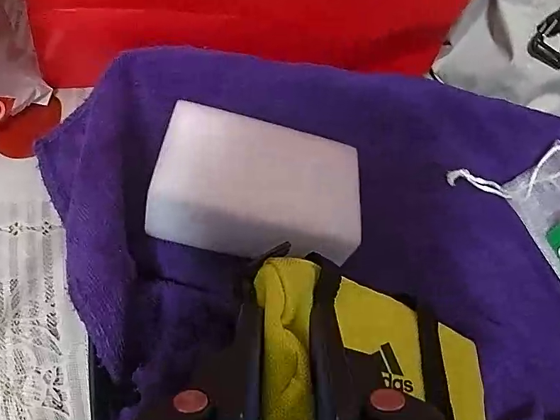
Say the purple terry towel @ (155, 304) is blown rightward. Does it drift toward the edge or the middle of the image?
(A) the middle
(B) the edge
-> A
Hooking the purple terry towel @ (155, 304) and towing it rightward across the picture would take it which way, toward the centre or away from the centre?
(A) away from the centre
(B) toward the centre
-> B
